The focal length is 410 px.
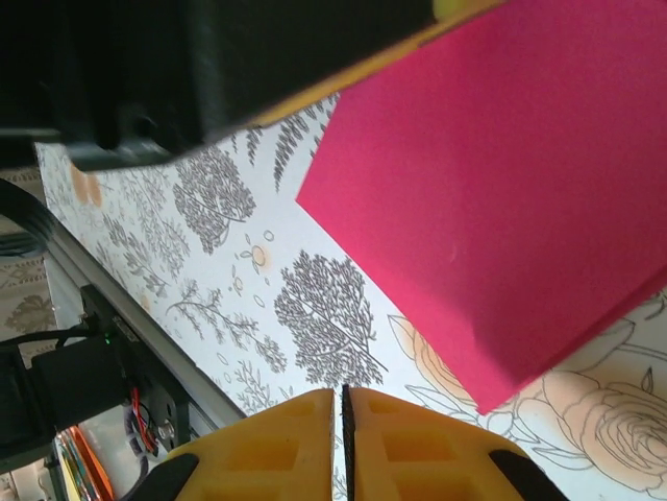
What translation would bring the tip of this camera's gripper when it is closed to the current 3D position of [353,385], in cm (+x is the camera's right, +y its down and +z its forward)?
(0.5, 1.6, 6.2)

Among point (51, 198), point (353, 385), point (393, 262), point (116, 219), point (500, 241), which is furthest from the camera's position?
point (51, 198)

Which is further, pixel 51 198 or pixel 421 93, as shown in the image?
pixel 51 198

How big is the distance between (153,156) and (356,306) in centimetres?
9.7

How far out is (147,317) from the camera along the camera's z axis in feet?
1.032

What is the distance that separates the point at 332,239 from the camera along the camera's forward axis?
0.144 meters

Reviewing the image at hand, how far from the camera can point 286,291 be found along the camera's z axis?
0.565 ft

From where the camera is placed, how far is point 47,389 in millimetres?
292

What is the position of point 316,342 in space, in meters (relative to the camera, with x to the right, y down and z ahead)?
(-0.008, 0.038, 0.166)

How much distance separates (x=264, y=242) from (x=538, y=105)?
0.118 meters

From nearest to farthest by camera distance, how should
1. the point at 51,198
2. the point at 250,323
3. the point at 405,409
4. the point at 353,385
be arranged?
the point at 405,409 < the point at 353,385 < the point at 250,323 < the point at 51,198

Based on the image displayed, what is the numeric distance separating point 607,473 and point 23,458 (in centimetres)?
33.9

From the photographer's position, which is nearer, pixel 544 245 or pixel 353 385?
pixel 544 245

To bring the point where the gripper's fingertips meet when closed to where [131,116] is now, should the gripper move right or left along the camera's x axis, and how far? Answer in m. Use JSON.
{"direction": "left", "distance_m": 0.031}

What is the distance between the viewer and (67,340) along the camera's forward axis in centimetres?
36.4

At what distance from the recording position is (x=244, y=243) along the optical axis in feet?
0.610

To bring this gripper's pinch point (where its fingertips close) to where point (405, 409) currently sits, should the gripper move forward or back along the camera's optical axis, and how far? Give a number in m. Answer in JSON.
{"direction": "back", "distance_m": 0.017}

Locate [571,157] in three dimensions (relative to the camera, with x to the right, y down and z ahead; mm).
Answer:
(50, -20, 86)

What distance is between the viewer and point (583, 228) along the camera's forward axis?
8.8 cm

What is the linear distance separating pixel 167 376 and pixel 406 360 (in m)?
0.226

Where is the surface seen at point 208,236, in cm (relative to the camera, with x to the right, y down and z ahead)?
(-6.5, -0.7, 20.9)

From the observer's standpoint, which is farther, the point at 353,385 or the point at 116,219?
the point at 116,219

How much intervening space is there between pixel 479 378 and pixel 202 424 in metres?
0.225

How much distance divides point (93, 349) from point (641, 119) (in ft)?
1.202

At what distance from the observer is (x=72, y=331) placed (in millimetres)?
354

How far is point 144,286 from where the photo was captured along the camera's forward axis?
0.965 feet

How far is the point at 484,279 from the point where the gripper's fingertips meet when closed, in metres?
0.049
